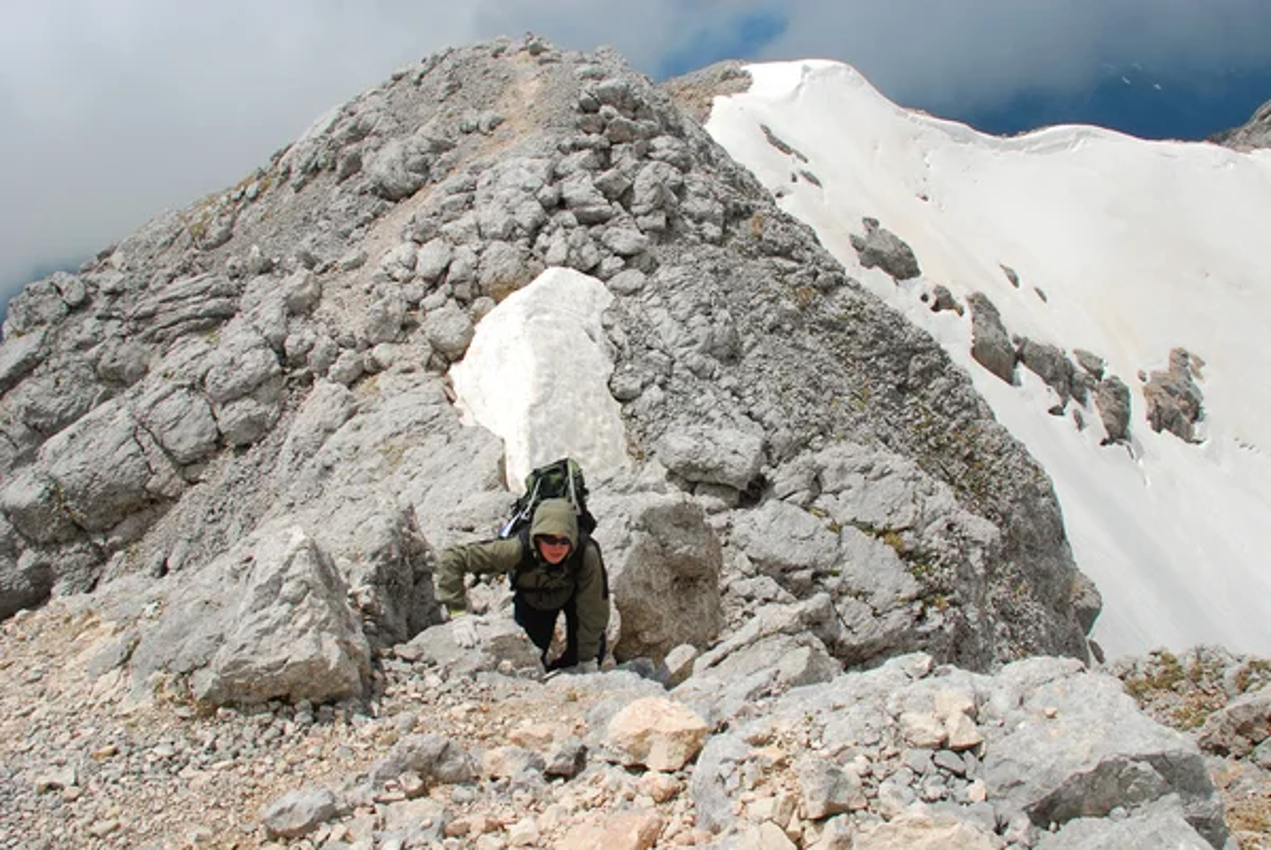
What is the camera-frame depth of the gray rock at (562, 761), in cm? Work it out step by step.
Opposite edges: (542, 758), (586, 758)
Actual span parallel to the image plane: about 29.8 cm
Span in the image = 586 - 542 = 44 px
Focal length: about 980 px
Depth = focal length * actual span / span in the image = 980 * 29.8 / 44 = 663.7 cm
